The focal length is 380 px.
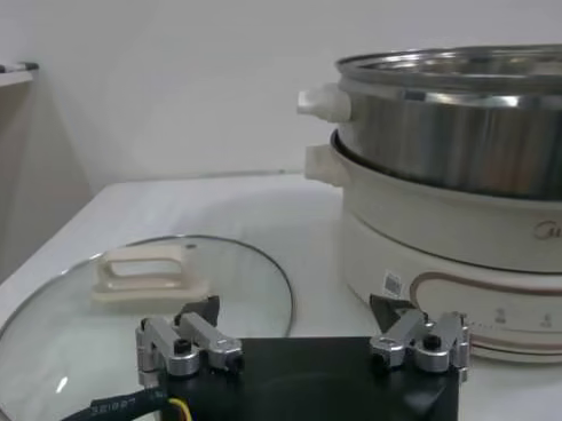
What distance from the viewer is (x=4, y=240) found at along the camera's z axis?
76.8 cm

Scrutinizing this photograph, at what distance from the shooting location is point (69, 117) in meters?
0.667

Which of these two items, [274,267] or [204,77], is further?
[204,77]

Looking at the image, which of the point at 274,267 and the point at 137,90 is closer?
the point at 274,267

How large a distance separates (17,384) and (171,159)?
0.468m

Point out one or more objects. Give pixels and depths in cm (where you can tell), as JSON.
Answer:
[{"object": "steamer", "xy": [491, 172], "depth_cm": 23.5}, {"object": "round glass lid", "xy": [136, 309]}]

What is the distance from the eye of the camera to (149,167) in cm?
71.1

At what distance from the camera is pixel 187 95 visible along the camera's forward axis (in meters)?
0.656

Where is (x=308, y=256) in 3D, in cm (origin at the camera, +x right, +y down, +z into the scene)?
(3.3, 5.6, 45.8)

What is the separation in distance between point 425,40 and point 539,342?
1.683ft

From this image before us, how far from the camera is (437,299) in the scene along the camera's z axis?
11.42 inches

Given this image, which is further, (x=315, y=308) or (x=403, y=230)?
(x=315, y=308)

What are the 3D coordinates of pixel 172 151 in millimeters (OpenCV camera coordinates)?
(-203, -109, 699)

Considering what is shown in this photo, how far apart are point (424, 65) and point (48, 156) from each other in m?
0.659

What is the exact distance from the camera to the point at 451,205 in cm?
25.7

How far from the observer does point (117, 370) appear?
31.5 cm

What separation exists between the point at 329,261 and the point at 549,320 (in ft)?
0.746

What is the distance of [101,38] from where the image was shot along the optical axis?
0.614m
